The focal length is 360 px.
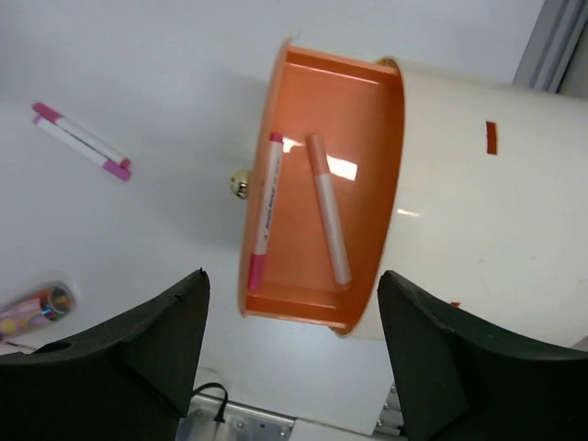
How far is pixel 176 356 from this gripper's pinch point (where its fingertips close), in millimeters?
57

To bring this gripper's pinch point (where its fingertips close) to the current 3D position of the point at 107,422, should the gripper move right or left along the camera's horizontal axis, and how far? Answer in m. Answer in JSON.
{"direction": "left", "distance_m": 0.034}

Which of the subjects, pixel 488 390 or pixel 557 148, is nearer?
pixel 488 390

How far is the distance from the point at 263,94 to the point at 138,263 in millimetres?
264

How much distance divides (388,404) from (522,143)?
0.435 m

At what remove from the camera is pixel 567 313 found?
0.239 meters

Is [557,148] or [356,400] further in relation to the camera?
[356,400]

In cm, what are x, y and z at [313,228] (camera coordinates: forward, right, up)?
(28.1, 1.0, -0.3)

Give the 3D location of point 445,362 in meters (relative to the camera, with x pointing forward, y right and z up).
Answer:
(0.084, 0.034, -0.032)

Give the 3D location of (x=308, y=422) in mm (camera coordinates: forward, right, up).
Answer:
(512, 11, -281)

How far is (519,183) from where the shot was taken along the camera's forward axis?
21.4cm

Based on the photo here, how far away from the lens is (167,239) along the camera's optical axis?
45.7 centimetres

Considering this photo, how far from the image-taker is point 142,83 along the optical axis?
0.424 meters

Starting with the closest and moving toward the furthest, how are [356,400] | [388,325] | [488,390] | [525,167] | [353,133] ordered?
1. [488,390]
2. [388,325]
3. [525,167]
4. [353,133]
5. [356,400]

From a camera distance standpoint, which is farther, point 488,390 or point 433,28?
point 433,28

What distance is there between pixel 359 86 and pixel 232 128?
0.716ft

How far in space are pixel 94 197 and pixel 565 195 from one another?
474 mm

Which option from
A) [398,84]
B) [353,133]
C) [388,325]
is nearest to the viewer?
[388,325]

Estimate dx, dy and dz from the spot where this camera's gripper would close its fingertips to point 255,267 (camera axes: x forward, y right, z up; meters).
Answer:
(0.109, -0.029, -0.009)

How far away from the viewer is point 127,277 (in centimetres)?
46.3

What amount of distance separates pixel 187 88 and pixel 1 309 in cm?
34.6

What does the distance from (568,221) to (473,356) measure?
0.652 ft

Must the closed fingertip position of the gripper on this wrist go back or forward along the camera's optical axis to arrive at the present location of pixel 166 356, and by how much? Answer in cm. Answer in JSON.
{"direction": "back", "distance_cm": 5.0}

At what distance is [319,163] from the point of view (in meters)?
0.269

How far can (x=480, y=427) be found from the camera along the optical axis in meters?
0.070

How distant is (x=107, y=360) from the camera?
68mm

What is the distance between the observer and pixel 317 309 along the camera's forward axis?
0.922 ft
